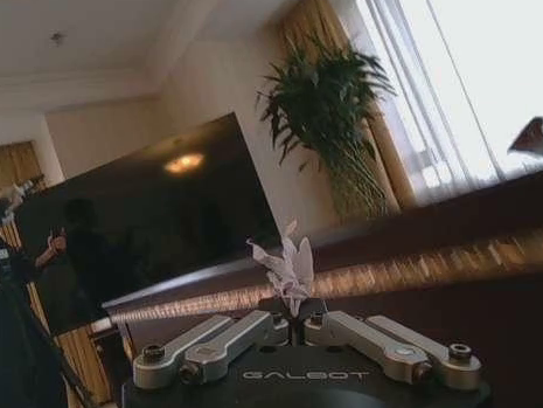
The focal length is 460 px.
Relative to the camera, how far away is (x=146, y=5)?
9.304ft

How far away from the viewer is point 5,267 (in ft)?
7.425

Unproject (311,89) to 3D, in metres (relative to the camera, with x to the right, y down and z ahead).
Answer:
(0.199, -0.573, 2.286)

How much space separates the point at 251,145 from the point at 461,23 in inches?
57.11

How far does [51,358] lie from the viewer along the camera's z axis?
2.257m

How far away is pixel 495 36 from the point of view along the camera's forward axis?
231.9cm

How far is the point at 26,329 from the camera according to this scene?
2.226 m

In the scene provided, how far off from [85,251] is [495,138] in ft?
8.264

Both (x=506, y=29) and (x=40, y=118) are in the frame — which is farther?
(x=40, y=118)

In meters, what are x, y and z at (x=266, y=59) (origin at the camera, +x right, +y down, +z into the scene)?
(-0.034, -1.059, 3.330)

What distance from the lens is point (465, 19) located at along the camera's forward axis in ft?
7.948

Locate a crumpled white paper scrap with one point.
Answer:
[289,262]

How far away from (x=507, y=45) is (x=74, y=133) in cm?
286.9

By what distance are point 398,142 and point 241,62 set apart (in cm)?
122.0

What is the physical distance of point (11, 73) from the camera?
2.979 meters

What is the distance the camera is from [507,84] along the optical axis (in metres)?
2.334

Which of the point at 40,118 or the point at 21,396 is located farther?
the point at 40,118
